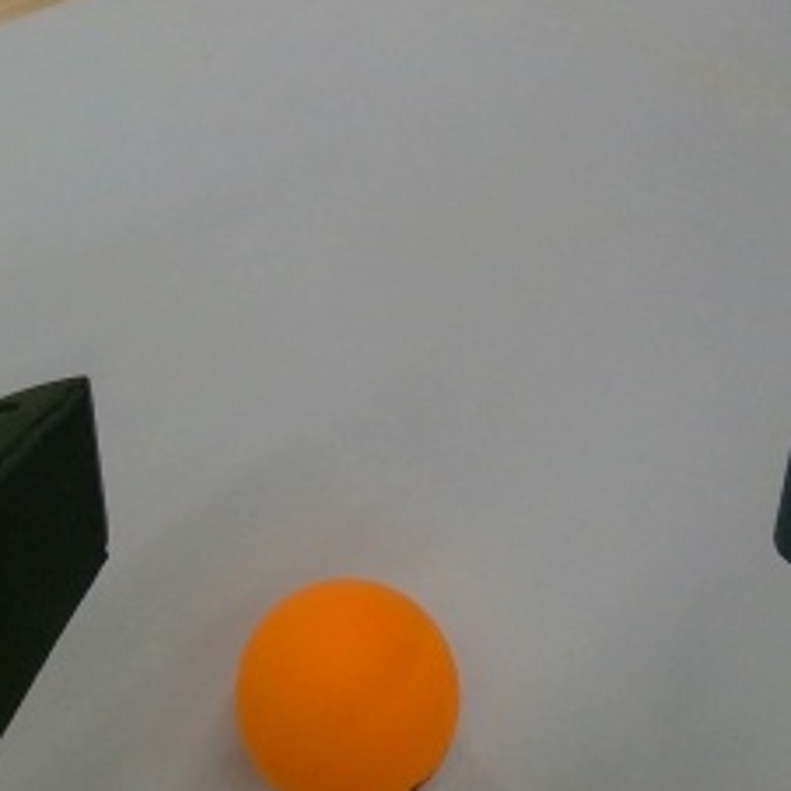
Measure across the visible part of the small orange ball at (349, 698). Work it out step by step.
True size ≈ 3.9 cm
Opposite edges: (236, 698), (460, 698)
Size in pixels = 460 - 236 = 224 px
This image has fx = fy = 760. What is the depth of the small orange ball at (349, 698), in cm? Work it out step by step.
Depth = focal length · true size / size in pixels = 760 · 3.9 / 224 = 13.2 cm
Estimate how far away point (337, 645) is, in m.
0.127
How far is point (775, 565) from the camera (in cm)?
19.0
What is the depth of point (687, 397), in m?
0.213
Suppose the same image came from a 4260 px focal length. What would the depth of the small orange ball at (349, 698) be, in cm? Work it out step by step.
Depth = focal length · true size / size in pixels = 4260 · 3.9 / 224 = 74.2 cm
